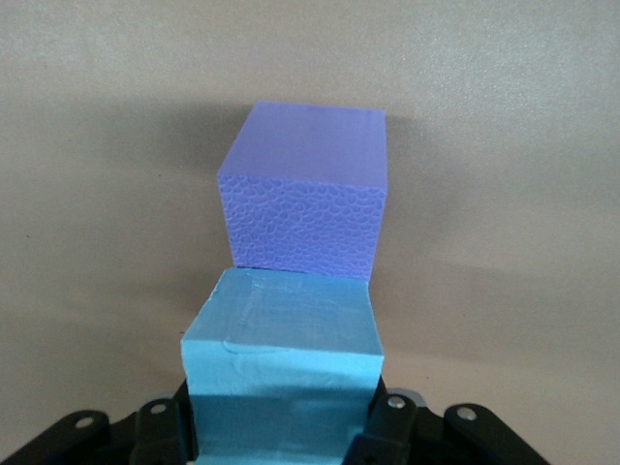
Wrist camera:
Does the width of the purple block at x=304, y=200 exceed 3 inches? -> No
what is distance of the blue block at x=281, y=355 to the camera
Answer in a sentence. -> From the lens, the blue block at x=281, y=355 is about 109 millimeters away.
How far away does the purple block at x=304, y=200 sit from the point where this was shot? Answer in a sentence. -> Measured from the camera, the purple block at x=304, y=200 is 127 millimeters away.
